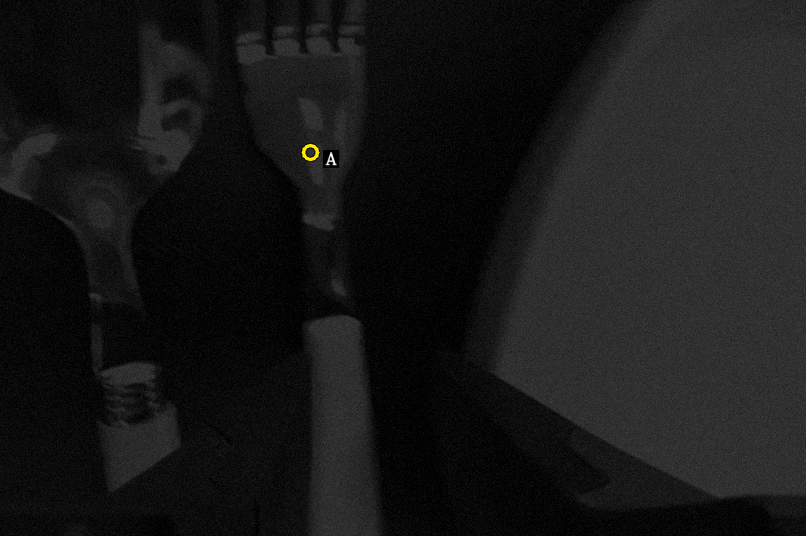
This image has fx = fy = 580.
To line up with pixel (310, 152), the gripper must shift left.
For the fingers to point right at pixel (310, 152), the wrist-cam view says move up.
